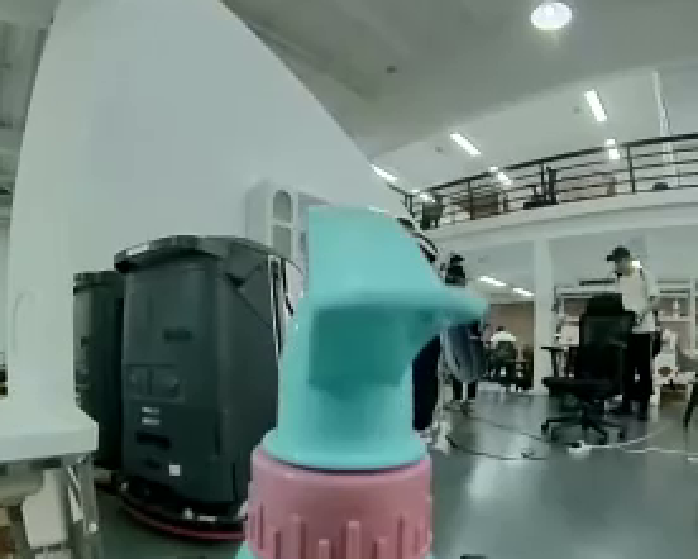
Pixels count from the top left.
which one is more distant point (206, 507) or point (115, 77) Point (115, 77) lies farther out.
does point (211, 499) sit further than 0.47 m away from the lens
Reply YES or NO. YES
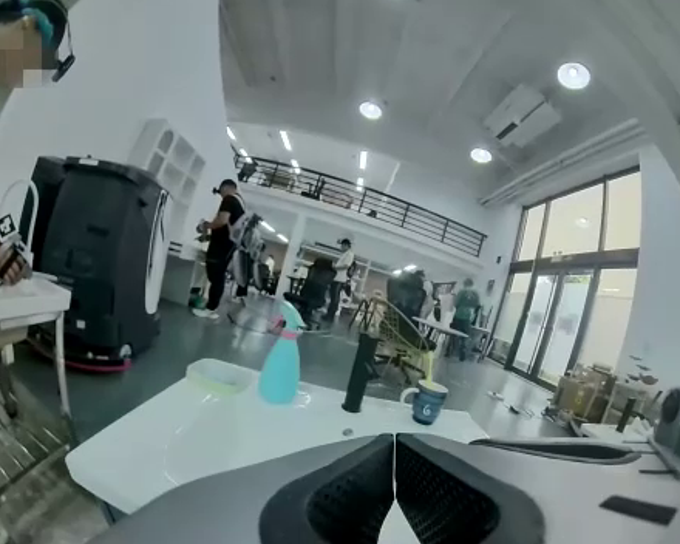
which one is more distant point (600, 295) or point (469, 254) Point (469, 254) lies farther out.
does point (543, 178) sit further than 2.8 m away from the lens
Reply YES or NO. YES
